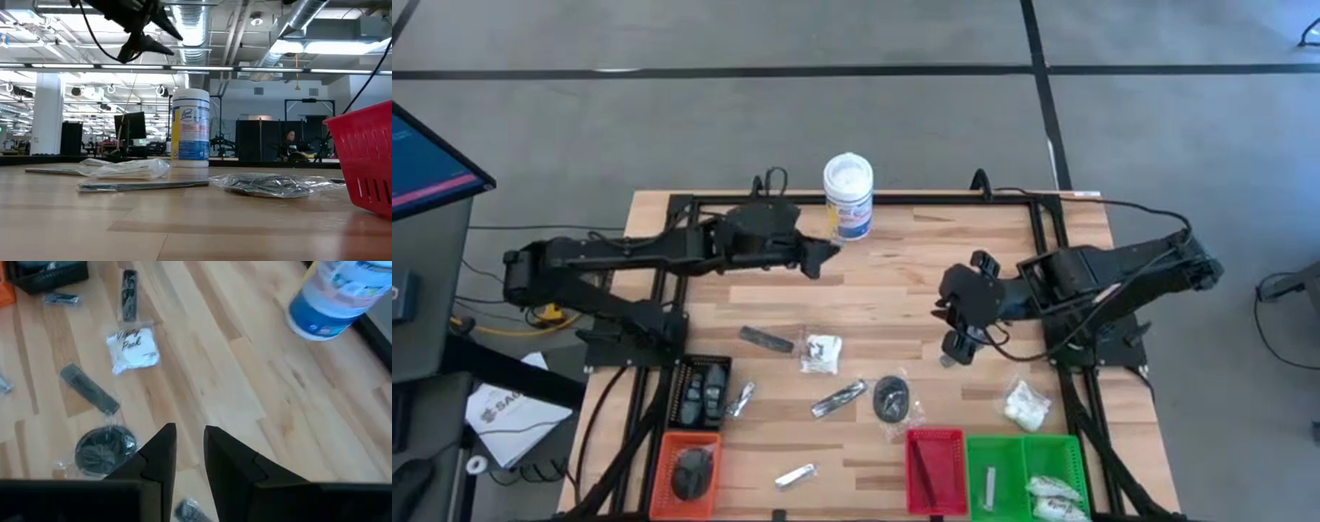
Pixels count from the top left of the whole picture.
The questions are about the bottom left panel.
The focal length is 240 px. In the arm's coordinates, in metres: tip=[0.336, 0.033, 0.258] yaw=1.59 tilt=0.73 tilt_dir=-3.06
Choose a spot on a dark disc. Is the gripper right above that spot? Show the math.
Dark disc: pixel (104, 446)
Going straight down, the gripper lands at: (183, 468)
Offset right in the image ≈ -0.124 m
Offset up in the image ≈ 0.030 m
Image right, in the arm's axes = (cos(yaw), sin(yaw)) = (cos(1.59), sin(1.59)) = (-0.019, 1.000)
Image up, in the arm's axes = (-sin(yaw), cos(yaw)) = (-1.000, -0.019)
Move = offset right · image right + offset up · image up = -0.124 · (-0.019, 1.000) + 0.030 · (-1.000, -0.019) = (-0.028, -0.125) m
Target = tip + move = (0.336, 0.033) + (-0.028, -0.125) = (0.308, -0.092) m
Distance to move = √((-0.028)² + (-0.125)²) = 0.128 m
Lined up (within 0.02 m)? 0.128 ≥ 0.02, so no
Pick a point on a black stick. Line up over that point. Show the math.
Black stick: pixel (89, 387)
Going straight down, the gripper lands at: (183, 468)
Offset right in the image ≈ -0.162 m
Offset up in the image ≈ 0.133 m
Image right, in the arm's axes = (cos(yaw), sin(yaw)) = (cos(1.59), sin(1.59)) = (-0.019, 1.000)
Image up, in the arm's axes = (-sin(yaw), cos(yaw)) = (-1.000, -0.019)
Move = offset right · image right + offset up · image up = -0.162 · (-0.019, 1.000) + 0.133 · (-1.000, -0.019) = (-0.130, -0.165) m
Target = tip + move = (0.336, 0.033) + (-0.130, -0.165) = (0.206, -0.132) m
Distance to move = √((-0.130)² + (-0.165)²) = 0.210 m
Lined up before moving (within 0.02 m)? 0.210 ≥ 0.02, so no
